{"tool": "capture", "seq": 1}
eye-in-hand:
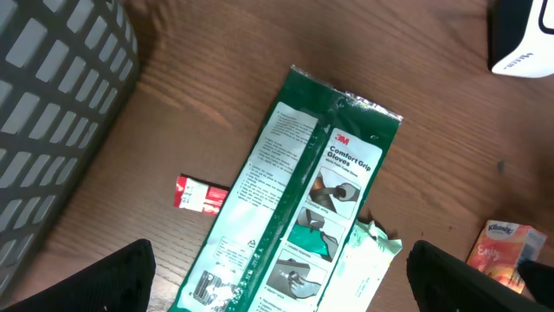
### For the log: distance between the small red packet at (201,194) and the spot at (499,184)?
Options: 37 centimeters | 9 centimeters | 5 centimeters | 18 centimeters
37 centimeters

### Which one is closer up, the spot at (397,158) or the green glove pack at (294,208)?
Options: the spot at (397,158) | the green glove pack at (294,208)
the green glove pack at (294,208)

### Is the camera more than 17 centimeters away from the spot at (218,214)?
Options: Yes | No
Yes

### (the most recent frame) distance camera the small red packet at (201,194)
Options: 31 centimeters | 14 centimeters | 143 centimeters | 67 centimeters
31 centimeters

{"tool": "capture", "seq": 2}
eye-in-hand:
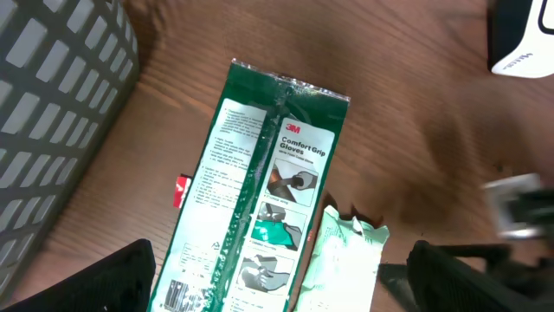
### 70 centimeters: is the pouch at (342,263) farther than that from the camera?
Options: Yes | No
No

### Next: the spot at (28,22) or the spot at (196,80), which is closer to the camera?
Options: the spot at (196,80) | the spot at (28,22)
the spot at (28,22)

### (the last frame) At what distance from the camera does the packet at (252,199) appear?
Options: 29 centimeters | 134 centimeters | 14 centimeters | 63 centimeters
29 centimeters

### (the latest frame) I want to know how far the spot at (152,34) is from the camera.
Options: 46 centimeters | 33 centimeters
33 centimeters

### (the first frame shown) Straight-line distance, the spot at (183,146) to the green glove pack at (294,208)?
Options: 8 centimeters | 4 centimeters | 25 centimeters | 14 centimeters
14 centimeters

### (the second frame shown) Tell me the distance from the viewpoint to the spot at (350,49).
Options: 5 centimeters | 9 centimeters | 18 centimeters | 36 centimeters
36 centimeters

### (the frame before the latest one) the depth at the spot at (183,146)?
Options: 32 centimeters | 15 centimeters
32 centimeters

